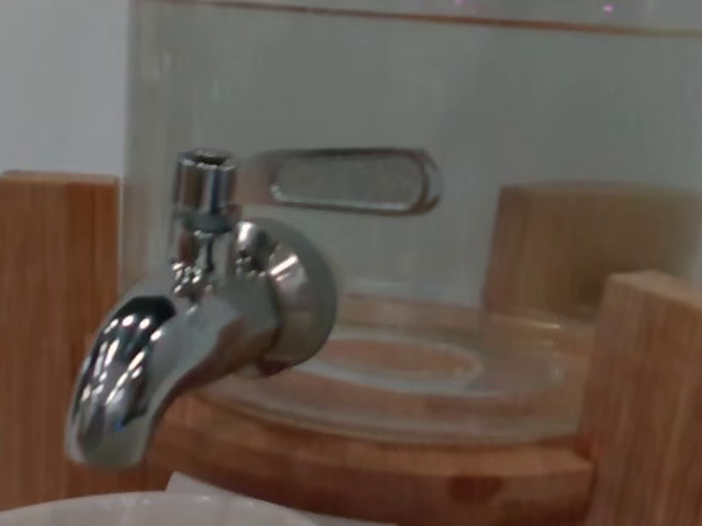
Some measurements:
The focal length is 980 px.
(1) Is the camera more than 90 millimeters away from the faucet at x=201, y=332? Reply YES or NO.
Solution: YES.
(2) Can you tell how much farther the camera is from pixel x=114, y=50 than from pixel x=4, y=386? I need it in mm. No need to be exact. Just the number.
Solution: 217
(3) If I'm looking through this camera, how far away is pixel x=160, y=20? I need it in mm. No need to be exact. Just the number.
Solution: 218
(4) Could you work out the distance between pixel x=4, y=386 and the faucet at x=201, y=332? I need it in mm. No need to be exact. Just the number.
Solution: 106
(5) How far does pixel x=410, y=439 lie from the point of view of this shot? I need it in mm. No need to be exact. Just the number.
Solution: 211
(6) how far between pixel x=159, y=199 and pixel x=114, y=50
I need it in mm. No need to be exact. Just the number.
Solution: 285
(7) Not the pixel distance, the real one: how far is pixel x=160, y=20 from pixel x=521, y=505? I need it in mm. No need to be exact. Just the number.
Solution: 131
